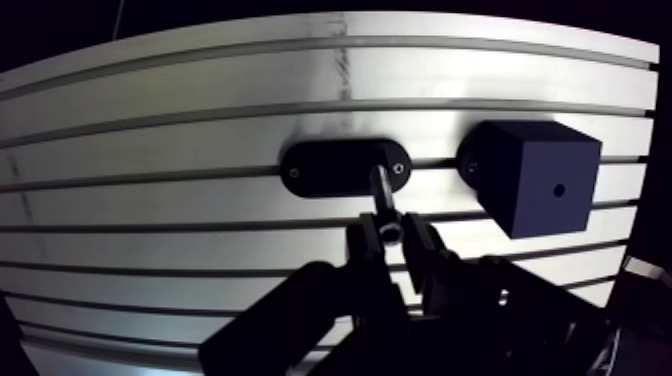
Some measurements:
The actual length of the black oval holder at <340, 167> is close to 10.6 cm.
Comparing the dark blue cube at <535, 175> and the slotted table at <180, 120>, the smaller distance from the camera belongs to the dark blue cube.
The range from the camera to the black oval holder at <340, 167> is 29.5 cm.
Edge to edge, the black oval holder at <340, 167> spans 4.4 cm.
